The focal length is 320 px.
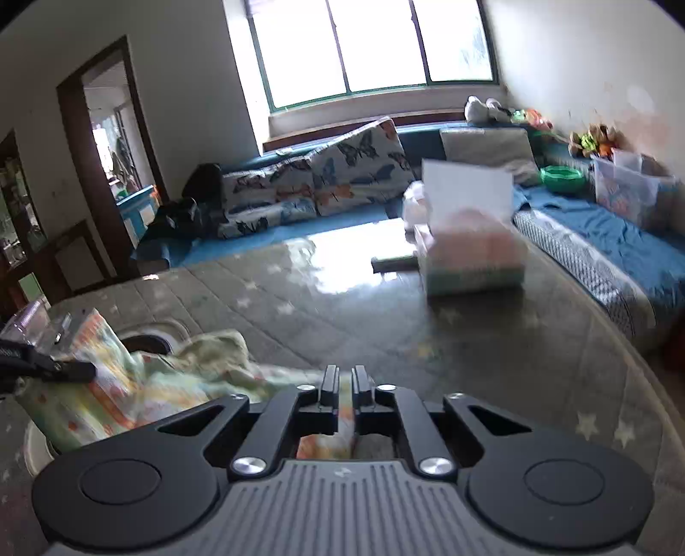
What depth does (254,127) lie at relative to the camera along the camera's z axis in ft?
6.37

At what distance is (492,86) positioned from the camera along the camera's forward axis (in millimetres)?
2163

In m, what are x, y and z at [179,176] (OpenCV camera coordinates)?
(-1.199, -0.880, 2.010)

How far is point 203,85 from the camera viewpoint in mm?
1676

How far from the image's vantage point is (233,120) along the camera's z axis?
1838 millimetres

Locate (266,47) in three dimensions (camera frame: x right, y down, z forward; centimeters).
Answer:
(-67.8, -222.4, 213.9)

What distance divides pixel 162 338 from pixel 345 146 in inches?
66.08

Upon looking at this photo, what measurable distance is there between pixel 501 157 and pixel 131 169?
4335mm

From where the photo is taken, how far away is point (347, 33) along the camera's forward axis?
2083 mm

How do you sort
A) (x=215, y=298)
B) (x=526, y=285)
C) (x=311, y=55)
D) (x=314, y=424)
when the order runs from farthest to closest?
(x=311, y=55), (x=215, y=298), (x=526, y=285), (x=314, y=424)

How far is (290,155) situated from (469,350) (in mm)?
1914

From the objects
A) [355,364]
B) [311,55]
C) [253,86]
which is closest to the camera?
[355,364]

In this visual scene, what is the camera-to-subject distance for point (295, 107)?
7.736 ft

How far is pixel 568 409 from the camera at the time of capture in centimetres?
19.4

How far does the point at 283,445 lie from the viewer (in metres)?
0.07

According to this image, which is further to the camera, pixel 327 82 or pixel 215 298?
pixel 327 82

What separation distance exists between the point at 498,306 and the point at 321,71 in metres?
2.83

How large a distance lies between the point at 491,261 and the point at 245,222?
163.8 cm

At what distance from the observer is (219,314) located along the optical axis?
0.43 m

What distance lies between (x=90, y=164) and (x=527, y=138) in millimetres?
3431

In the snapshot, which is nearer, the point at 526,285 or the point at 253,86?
the point at 526,285

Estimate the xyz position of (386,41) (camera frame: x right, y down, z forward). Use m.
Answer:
(0.388, -2.237, 2.110)

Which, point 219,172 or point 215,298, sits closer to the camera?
point 215,298
